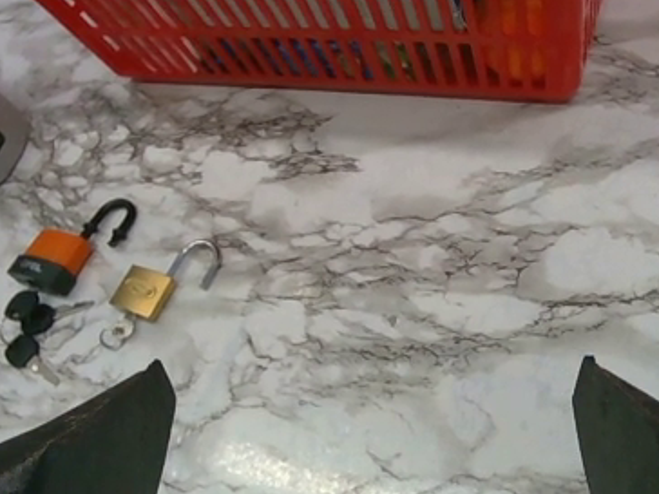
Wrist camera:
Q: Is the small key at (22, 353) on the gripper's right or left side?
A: left
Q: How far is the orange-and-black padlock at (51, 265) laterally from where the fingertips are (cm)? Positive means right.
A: -23.1
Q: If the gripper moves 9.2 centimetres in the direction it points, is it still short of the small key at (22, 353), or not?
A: yes
